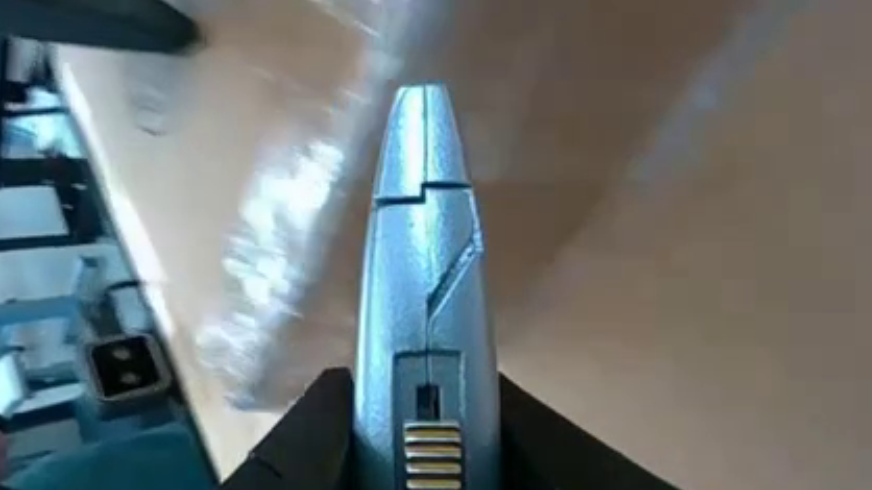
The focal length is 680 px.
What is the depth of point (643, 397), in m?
0.17
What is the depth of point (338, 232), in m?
0.14
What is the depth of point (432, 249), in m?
0.08
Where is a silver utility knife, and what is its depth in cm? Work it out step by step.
Position in the image: (426, 374)
Opposite edges: (357, 374), (495, 374)
Size in the image = 495 − 357 = 138 px
Actual size ≈ 1.6 cm
Distance from the camera = focal length × actual size ÷ size in the image = 680 × 1.6 ÷ 138 = 7.9 cm
